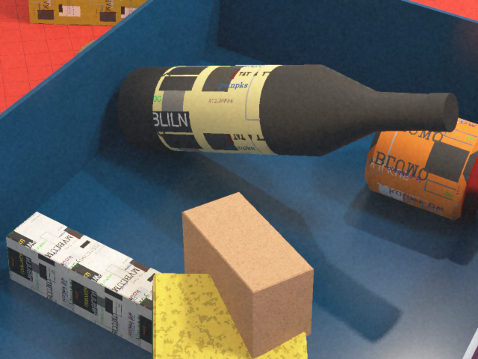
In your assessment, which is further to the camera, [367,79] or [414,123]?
[367,79]

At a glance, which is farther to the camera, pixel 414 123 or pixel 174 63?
pixel 174 63

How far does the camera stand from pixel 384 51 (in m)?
1.055

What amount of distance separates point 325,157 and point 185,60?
0.188 metres

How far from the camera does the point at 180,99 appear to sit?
36.31 inches

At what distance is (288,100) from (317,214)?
127 millimetres

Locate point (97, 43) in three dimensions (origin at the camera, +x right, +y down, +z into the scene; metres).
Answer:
(-0.121, -0.116, 0.921)

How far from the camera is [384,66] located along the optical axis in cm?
106.4

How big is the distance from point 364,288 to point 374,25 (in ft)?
0.964

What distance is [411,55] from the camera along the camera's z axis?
1.042 m

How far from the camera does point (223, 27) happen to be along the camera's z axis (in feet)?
3.720

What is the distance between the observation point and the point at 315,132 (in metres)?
0.861

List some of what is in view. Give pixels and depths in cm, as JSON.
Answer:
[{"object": "bottle", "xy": [267, 109], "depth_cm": 87.3}]

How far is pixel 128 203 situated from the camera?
939mm

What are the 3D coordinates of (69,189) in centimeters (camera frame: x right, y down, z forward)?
(-15.0, 0.9, 94.9)

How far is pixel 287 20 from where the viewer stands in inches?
42.90

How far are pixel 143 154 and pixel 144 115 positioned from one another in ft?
0.200

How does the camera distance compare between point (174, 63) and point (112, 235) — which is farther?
point (174, 63)
